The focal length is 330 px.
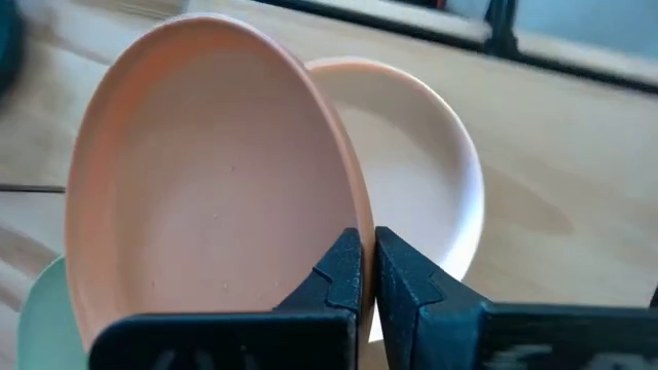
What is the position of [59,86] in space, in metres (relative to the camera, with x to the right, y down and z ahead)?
(-0.337, -0.121, 0.402)

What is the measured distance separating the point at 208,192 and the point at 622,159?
25.0 centimetres

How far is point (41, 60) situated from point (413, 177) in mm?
482

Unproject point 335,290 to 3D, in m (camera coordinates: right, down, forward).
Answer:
(0.000, 0.020, 0.065)

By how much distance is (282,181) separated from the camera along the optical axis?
13.6 cm

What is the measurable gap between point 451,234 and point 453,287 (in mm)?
171

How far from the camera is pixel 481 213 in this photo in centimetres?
22.0

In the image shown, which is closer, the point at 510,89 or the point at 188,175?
the point at 188,175

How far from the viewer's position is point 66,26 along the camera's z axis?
0.405 metres

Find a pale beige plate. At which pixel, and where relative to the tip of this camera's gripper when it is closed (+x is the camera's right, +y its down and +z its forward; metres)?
(437,185), offset (0.061, -0.019, 0.124)

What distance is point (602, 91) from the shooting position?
0.217 metres

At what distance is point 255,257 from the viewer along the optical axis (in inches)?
5.79

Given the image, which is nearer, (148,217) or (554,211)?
(148,217)

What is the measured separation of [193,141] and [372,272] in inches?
4.65

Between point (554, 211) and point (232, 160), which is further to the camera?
point (554, 211)

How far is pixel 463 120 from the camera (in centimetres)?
23.5

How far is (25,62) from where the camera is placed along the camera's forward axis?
1.376ft

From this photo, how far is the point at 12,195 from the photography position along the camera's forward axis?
408 mm
